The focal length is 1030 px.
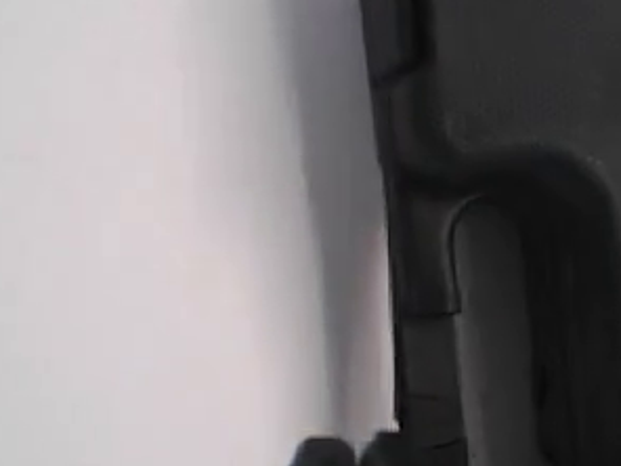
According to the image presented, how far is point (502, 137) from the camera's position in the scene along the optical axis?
24.6 cm

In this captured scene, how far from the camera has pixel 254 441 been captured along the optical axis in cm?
29.0

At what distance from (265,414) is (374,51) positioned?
10.5cm

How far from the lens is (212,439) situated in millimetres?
289

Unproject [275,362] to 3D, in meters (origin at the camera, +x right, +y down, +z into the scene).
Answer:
(-0.010, 0.037, 0.293)

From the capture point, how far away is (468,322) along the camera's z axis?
27.8cm

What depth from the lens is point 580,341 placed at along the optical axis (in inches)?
10.14

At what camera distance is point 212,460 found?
289 mm

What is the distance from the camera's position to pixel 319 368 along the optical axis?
29.4cm

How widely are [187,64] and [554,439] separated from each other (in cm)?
14.6

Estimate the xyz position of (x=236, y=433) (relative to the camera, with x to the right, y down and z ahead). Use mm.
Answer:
(-21, 57, 290)

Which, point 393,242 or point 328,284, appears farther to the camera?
point 328,284

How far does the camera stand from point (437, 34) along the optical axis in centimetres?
24.7

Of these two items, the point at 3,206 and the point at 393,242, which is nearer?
the point at 393,242

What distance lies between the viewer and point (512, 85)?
247mm

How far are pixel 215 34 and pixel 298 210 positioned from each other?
0.184 feet

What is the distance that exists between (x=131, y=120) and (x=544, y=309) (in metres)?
0.13

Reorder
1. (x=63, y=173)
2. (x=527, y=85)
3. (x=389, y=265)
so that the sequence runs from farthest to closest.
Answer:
1. (x=63, y=173)
2. (x=389, y=265)
3. (x=527, y=85)

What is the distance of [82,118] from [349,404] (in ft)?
0.36

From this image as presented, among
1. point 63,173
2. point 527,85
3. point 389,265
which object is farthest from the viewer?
point 63,173

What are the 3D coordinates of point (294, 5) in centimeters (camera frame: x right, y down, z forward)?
(-0.4, -6.6, 30.4)

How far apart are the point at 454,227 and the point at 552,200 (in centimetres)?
2.6
